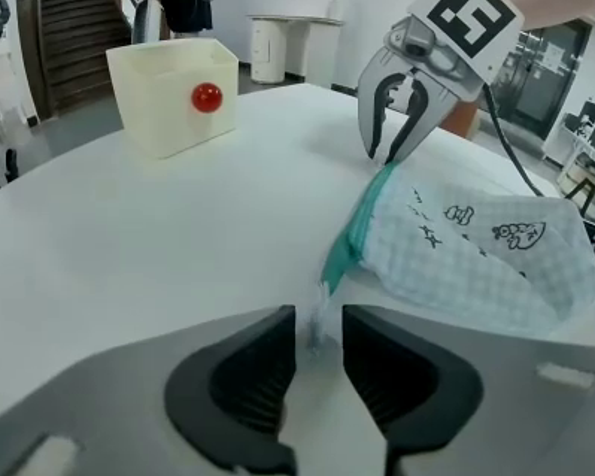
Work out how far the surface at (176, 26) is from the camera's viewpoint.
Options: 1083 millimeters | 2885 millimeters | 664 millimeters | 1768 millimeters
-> 1083 millimeters
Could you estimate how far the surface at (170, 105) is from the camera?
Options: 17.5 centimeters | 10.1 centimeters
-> 17.5 centimeters
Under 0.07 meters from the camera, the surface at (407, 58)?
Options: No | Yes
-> No
